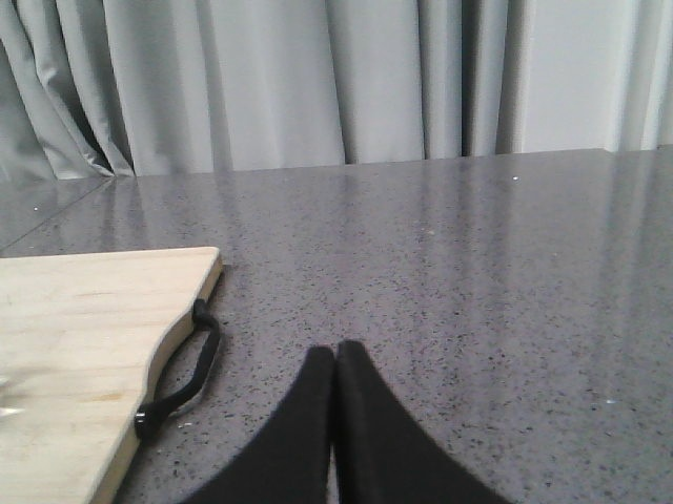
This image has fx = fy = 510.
**How far in front of the end effector tip, along its axis, is the black handle (inches)? Roughly is fine. Digits only.**
4

**Which way should you move, and how far in each direction, so you point directly at the black handle (inches)? Roughly is fine.**
left: 3 and down: 3

